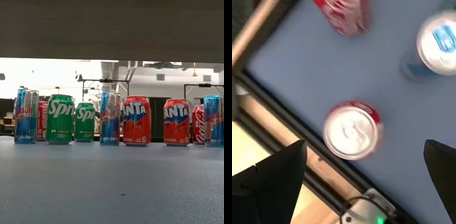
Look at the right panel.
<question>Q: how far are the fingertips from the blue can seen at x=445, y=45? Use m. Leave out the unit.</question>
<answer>0.132</answer>
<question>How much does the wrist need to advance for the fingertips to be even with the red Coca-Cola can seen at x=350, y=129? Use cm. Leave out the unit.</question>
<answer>9.9</answer>
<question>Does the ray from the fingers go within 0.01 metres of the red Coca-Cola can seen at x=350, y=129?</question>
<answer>no</answer>
